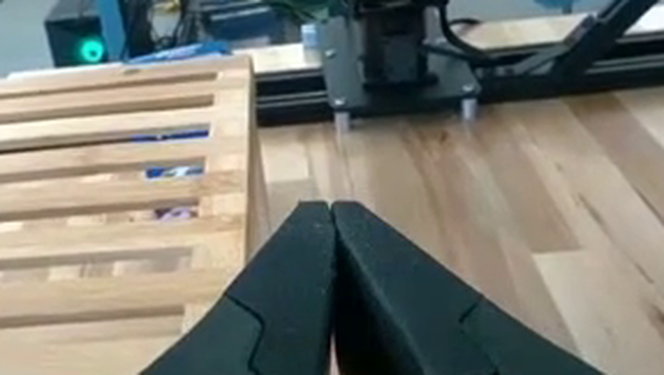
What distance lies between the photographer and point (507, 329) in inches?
2.80

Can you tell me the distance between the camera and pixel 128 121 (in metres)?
0.303

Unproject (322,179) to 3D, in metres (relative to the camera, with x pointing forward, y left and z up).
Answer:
(0.577, 0.009, 0.008)

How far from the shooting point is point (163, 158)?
0.278 m

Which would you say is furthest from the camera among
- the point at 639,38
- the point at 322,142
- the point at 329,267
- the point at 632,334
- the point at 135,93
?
the point at 639,38

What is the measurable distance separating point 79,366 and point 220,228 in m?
0.065

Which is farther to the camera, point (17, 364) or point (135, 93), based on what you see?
point (135, 93)

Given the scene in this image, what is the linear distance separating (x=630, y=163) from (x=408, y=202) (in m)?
0.167

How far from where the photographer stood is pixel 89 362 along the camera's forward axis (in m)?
0.193

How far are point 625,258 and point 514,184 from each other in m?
0.101

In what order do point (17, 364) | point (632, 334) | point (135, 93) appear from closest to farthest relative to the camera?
point (17, 364) → point (135, 93) → point (632, 334)

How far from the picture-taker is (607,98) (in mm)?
652

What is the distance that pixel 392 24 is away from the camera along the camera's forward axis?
632 mm

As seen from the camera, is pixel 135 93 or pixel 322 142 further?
pixel 322 142

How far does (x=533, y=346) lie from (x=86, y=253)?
7.37 inches

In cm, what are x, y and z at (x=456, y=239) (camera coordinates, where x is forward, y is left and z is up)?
(50.6, -8.0, -3.2)

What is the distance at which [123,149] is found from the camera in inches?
11.23

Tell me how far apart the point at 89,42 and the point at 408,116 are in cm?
152.8

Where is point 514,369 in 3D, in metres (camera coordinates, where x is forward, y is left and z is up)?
(0.064, -0.015, -0.014)

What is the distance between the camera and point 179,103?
32.1 cm

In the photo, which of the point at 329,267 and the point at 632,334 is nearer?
the point at 329,267

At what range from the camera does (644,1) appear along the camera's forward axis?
0.622 meters

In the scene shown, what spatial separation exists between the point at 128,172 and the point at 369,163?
0.333 metres
